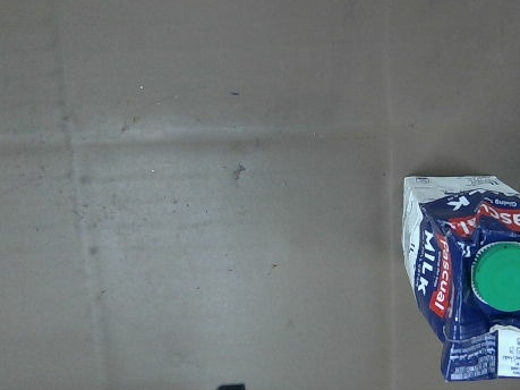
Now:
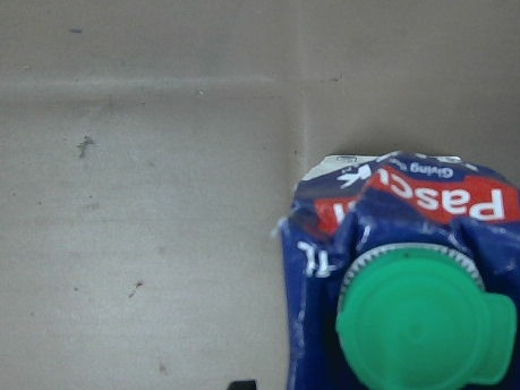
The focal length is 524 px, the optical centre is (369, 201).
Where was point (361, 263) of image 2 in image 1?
[482, 250]
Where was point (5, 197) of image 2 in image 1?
[182, 207]
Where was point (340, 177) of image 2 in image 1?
[449, 203]
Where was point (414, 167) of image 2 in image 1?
[496, 201]
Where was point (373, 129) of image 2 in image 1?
[437, 158]
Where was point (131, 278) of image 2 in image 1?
[269, 261]
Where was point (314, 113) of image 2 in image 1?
[397, 148]
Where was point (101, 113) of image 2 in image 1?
[251, 149]
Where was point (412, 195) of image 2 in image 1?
[499, 217]
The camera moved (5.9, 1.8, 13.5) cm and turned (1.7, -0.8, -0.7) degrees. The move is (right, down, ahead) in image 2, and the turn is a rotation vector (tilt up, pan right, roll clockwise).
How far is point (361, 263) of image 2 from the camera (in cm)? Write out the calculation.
Match in image 1: (482, 250)
Lens distortion: small
Corrected for the turn = (482, 250) rotated by (-1.7, 0.8, 0.7) degrees = (489, 267)
Shift in x = 489 - 361 = 128 px
Pixels from centre = 489 - 369 = 120 px
Depth = (focal length * move right - pixels from centre * move ahead) / shift = (524 * 5.9 - 120 * 13.5) / 128 = (3091.6 - 1620) / 128 = 1471.6 / 128 = 11.5 cm
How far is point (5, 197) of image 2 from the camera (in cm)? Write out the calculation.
Match in image 1: (182, 207)
Lens distortion: small
Corrected for the turn = (182, 207) rotated by (-1.7, 0.8, 0.7) degrees = (190, 220)
Shift in x = 190 - 5 = 185 px
Pixels from centre = 190 - 369 = -179 px
Depth = (focal length * move right - pixels from centre * move ahead) / shift = (524 * 5.9 - (-179) * 13.5) / 185 = (3091.6 - (-2416.5)) / 185 = 5508.1 / 185 = 29.8 cm
